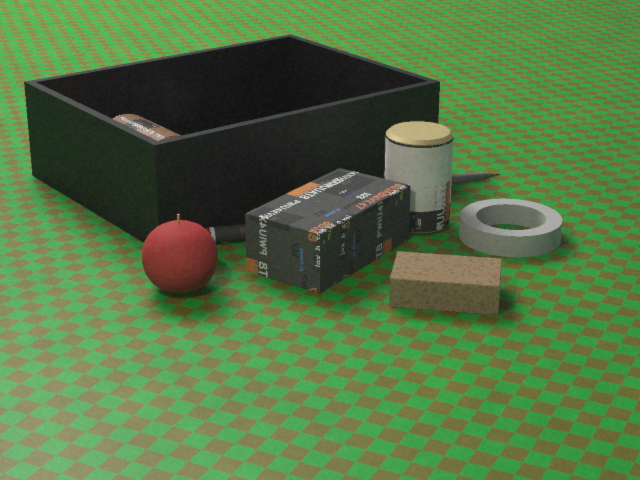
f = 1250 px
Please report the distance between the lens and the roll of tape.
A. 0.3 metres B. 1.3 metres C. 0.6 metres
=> B
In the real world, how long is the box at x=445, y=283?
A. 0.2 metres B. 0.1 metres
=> B
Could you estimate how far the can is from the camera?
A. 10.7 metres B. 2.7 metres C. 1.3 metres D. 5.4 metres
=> C
